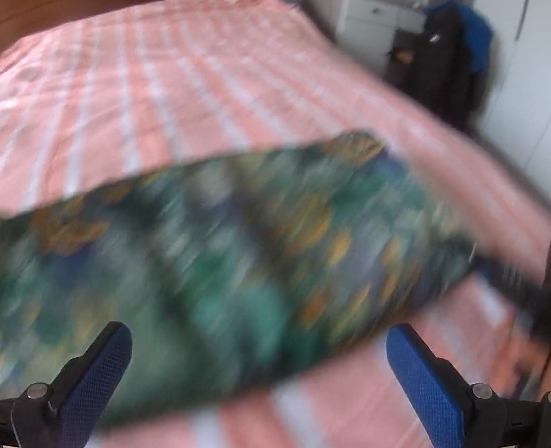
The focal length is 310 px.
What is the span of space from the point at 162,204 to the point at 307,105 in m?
0.502

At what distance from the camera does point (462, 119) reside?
1539mm

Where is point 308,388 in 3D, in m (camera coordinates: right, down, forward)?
(0.033, 0.154, 0.256)

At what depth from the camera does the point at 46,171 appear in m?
0.426

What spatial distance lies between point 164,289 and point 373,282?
0.600ft

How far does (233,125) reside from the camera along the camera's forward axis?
58.0cm

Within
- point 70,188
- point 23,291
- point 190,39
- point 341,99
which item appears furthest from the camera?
point 190,39

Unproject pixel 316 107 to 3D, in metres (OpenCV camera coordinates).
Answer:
(0.098, -0.275, 0.678)

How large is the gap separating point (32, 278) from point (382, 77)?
206.2cm

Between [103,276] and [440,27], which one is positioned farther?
[440,27]

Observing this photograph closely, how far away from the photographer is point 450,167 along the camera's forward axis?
57.4cm

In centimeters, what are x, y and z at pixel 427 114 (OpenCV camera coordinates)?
(42.7, -30.9, 74.0)

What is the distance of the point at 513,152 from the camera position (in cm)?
165.9

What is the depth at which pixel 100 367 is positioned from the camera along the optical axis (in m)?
0.075

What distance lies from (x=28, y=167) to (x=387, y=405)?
26.40 inches

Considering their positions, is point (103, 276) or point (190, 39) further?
point (190, 39)

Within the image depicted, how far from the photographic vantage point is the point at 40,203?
0.373m

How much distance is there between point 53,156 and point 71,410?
0.579 meters

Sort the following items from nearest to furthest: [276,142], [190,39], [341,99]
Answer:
[276,142] < [341,99] < [190,39]

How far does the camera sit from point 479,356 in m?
0.283

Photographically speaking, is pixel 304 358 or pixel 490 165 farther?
pixel 490 165

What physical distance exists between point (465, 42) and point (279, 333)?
6.292 feet

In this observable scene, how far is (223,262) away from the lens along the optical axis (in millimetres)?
257
